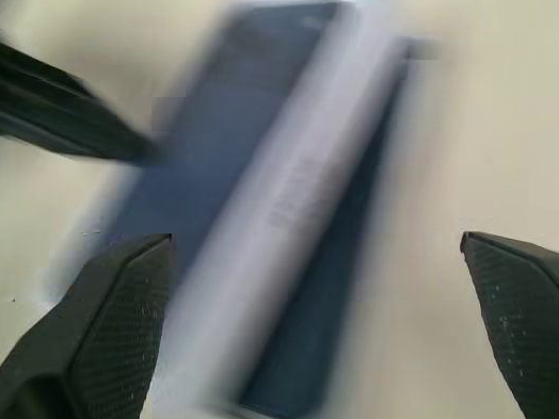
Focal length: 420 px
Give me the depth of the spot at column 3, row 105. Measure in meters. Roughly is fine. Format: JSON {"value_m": 0.15}
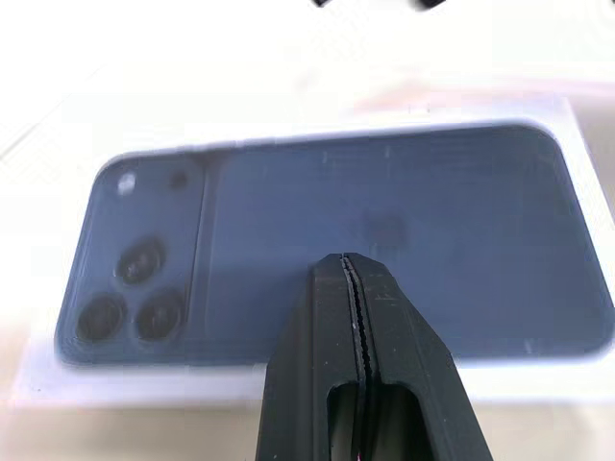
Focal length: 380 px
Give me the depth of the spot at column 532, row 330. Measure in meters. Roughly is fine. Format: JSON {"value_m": 0.09}
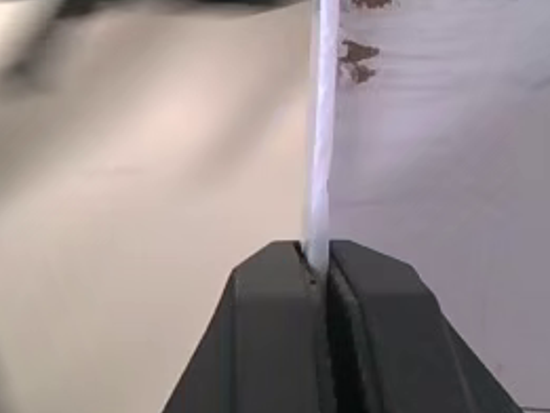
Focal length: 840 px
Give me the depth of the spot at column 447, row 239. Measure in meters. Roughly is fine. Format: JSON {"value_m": 0.12}
